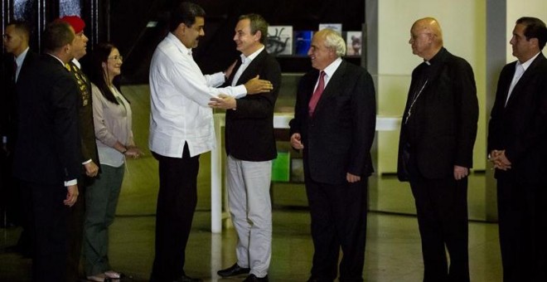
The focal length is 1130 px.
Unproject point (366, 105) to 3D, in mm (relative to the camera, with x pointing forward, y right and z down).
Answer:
(6414, 530, -200)

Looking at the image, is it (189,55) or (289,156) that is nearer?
(189,55)

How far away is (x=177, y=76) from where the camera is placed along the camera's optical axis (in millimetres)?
6383

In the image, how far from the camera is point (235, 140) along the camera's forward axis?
6.69 metres

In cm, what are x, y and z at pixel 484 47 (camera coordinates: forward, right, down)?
(1219, 228, -101)

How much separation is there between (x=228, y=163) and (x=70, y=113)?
1615mm

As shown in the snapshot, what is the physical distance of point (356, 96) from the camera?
6422 millimetres

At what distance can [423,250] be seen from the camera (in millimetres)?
6465

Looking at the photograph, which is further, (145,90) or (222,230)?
(145,90)

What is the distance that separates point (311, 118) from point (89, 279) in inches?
65.8

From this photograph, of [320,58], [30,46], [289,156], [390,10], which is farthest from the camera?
[390,10]

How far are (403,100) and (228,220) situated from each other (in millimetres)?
1799

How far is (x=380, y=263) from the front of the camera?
7.46m

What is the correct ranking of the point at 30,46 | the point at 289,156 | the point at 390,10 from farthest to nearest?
the point at 390,10, the point at 289,156, the point at 30,46

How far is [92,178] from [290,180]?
3908 mm

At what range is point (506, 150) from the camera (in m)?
6.15

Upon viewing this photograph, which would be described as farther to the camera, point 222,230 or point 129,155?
point 222,230

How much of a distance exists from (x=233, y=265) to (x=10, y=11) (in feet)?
9.37

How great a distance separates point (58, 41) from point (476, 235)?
4098 mm

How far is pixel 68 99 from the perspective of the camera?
18.1 feet

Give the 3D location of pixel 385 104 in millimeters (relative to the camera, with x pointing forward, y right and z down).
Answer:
(9453, 941, -302)

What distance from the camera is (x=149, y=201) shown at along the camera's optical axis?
35.0 feet

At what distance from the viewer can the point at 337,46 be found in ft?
21.4
